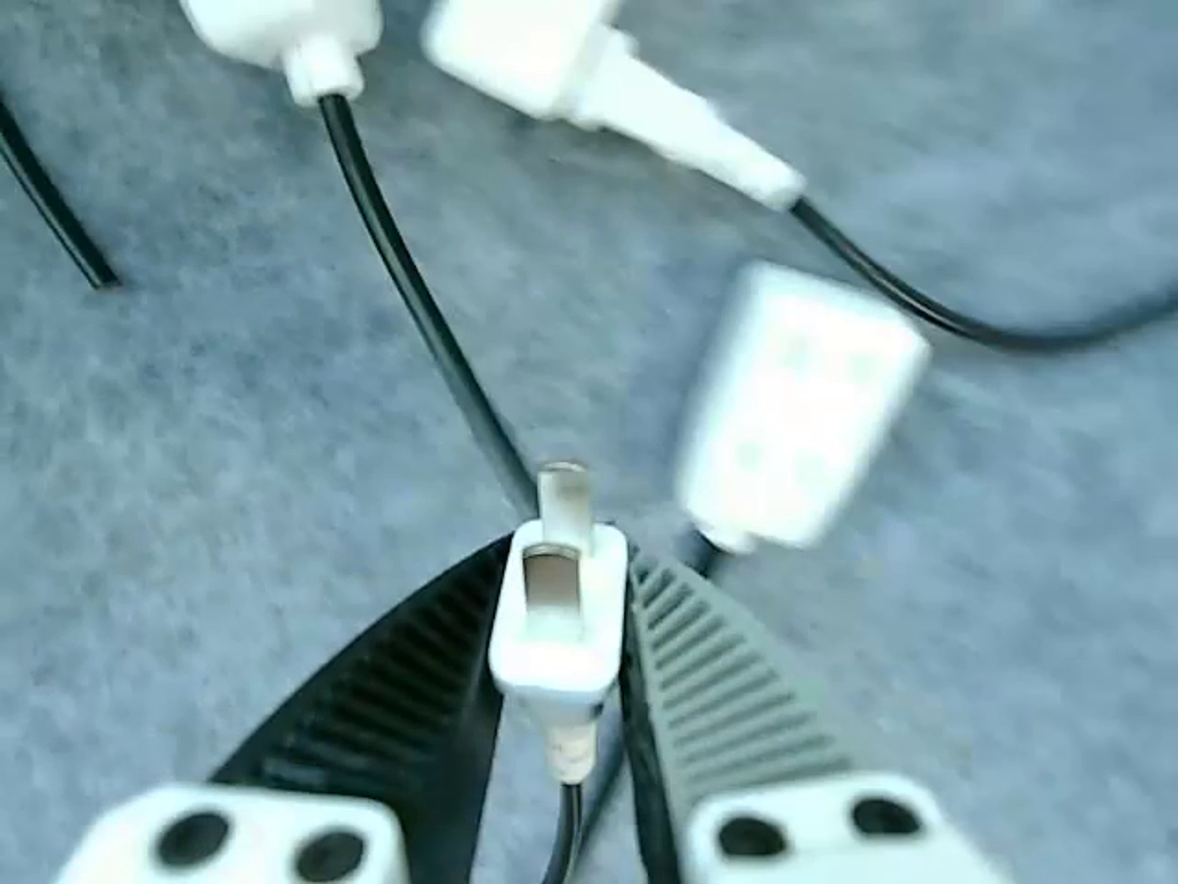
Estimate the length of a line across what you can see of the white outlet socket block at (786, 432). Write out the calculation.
Actual size ≈ 5.7 cm
Edge pixels: (737, 553), (846, 285)
Size in pixels = √((846 - 737)² + (553 - 285)²) = 289 px
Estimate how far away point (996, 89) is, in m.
0.14
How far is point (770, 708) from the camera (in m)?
0.09
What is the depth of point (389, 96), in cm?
14.3
